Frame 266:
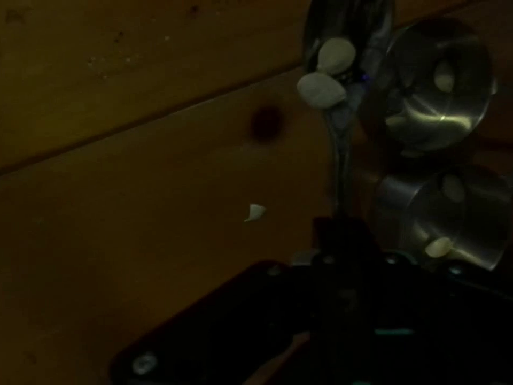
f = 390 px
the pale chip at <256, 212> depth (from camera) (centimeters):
21
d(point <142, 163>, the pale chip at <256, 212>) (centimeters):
6
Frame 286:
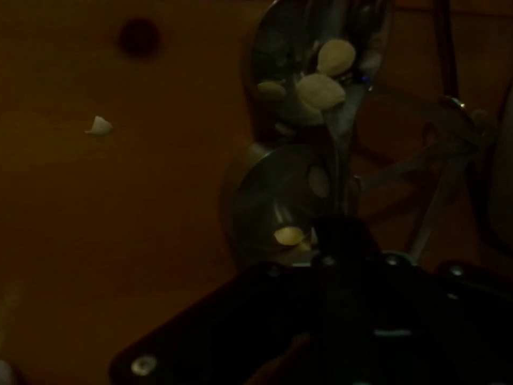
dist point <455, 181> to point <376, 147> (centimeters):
5
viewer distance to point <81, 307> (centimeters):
22
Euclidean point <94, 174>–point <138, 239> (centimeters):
4
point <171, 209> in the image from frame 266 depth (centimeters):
20
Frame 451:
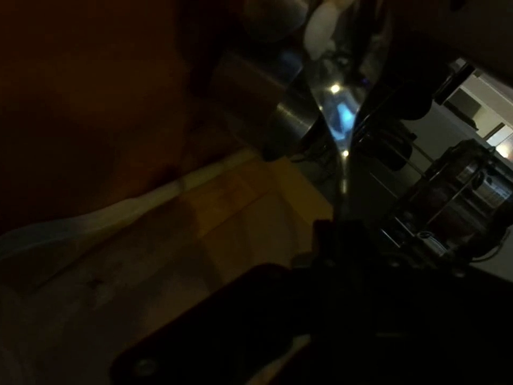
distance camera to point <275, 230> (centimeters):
36
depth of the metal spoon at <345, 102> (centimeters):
14
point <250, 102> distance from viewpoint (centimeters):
20
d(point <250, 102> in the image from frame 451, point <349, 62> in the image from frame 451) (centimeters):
7
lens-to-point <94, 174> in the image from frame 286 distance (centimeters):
20
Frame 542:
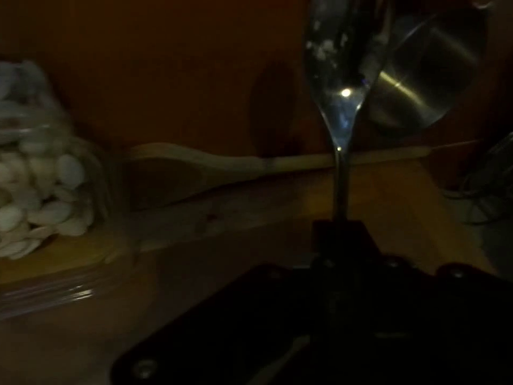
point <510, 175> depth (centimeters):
42
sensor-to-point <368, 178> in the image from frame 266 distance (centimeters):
22
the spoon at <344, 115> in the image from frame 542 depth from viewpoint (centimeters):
15
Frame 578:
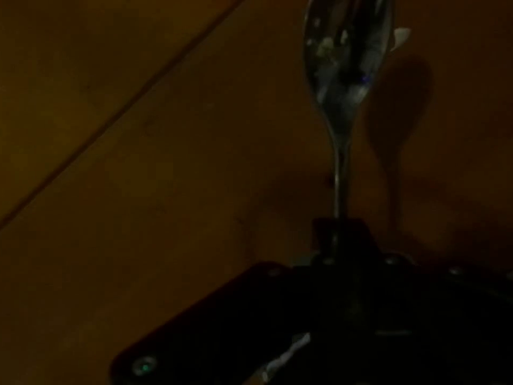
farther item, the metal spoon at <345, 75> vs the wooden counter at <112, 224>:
wooden counter
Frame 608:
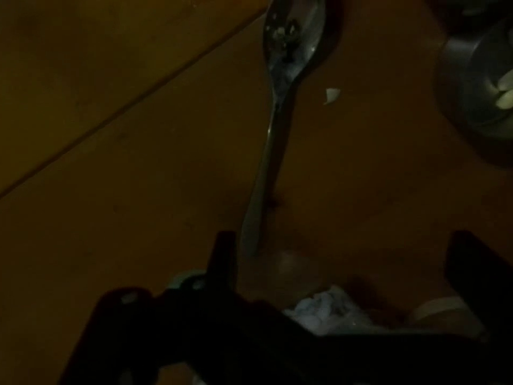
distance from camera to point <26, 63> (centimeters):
23
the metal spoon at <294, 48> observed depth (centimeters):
23
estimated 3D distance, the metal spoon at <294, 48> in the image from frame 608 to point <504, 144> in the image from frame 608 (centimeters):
16
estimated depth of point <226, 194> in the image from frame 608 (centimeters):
27
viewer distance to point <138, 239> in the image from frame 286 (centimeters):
22
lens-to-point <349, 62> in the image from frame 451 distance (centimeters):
14
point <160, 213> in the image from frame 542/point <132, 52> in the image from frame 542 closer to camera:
point <132, 52> in the image from frame 542
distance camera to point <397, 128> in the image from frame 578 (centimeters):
22
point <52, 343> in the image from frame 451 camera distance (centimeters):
24
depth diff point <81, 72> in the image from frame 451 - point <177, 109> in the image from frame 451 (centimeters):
-8
